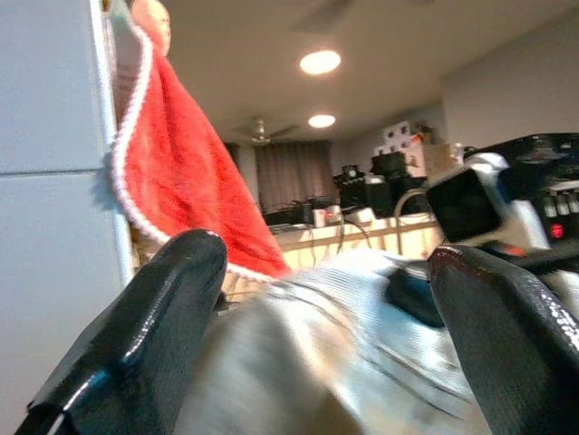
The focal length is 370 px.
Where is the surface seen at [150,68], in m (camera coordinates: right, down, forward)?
(-0.148, -0.158, 0.391)

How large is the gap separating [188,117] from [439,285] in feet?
1.206

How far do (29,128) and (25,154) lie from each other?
2.2 cm

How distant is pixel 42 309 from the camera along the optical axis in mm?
265

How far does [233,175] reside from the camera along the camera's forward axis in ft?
1.382

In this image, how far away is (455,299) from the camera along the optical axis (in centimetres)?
9.0

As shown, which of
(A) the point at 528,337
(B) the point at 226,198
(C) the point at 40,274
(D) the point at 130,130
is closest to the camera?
(A) the point at 528,337

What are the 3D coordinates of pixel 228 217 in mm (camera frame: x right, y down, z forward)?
(-65, 0, 395)

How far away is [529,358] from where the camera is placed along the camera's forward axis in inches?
2.49

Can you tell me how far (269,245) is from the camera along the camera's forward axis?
0.408 meters

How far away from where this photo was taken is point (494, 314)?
0.073m

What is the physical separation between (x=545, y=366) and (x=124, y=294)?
0.241 ft

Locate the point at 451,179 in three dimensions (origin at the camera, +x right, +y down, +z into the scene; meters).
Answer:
(0.094, -0.022, 0.212)

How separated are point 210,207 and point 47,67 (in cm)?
18.1

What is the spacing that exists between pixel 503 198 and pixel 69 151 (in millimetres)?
313

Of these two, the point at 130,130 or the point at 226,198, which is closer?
the point at 130,130

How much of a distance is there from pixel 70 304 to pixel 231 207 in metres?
0.178

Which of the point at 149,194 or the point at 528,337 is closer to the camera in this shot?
the point at 528,337

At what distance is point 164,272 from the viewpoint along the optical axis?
72 millimetres

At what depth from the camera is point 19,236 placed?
270 millimetres

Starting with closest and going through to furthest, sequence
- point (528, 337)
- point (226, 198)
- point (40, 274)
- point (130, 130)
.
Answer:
point (528, 337)
point (40, 274)
point (130, 130)
point (226, 198)

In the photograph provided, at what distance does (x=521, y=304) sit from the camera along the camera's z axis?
0.067m

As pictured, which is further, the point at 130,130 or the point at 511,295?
the point at 130,130
